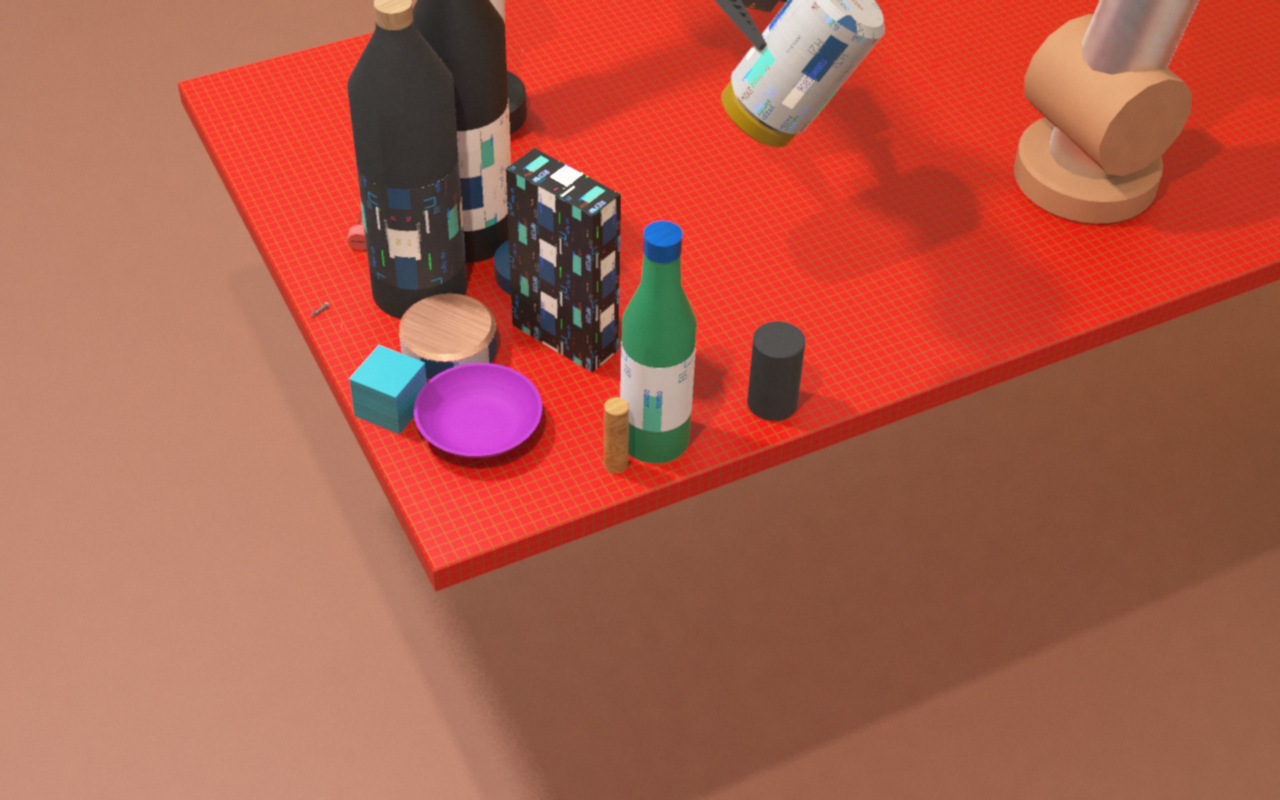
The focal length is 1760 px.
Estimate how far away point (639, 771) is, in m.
2.213
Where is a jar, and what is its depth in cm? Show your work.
Position in the image: (800, 66)
Edge pixels: (765, 31), (837, 90)
Span in pixels = sqrt((837 - 765)^2 + (90 - 31)^2) = 93 px
Actual span: about 7.0 cm
Distance from the camera = focal length * actual span / span in pixels = 1760 * 7.0 / 93 = 132.5 cm
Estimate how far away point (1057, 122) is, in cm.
168.8
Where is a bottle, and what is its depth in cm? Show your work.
Position in the image: (659, 351)
Edge pixels: (622, 341), (695, 343)
Span in pixels = sqrt((695 - 622)^2 + (343 - 341)^2) = 73 px
Actual span: about 5.8 cm
Distance from the camera = focal length * actual span / span in pixels = 1760 * 5.8 / 73 = 139.8 cm
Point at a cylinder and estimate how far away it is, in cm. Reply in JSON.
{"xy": [616, 435], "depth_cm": 144.5}
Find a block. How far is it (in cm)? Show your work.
Position in the image: (387, 388)
Edge pixels: (371, 422), (399, 353)
Span in pixels = sqrt((399 - 371)^2 + (422 - 353)^2) = 74 px
Actual span: about 6.3 cm
Distance from the camera = focal length * actual span / span in pixels = 1760 * 6.3 / 74 = 149.8 cm
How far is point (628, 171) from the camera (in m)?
1.756
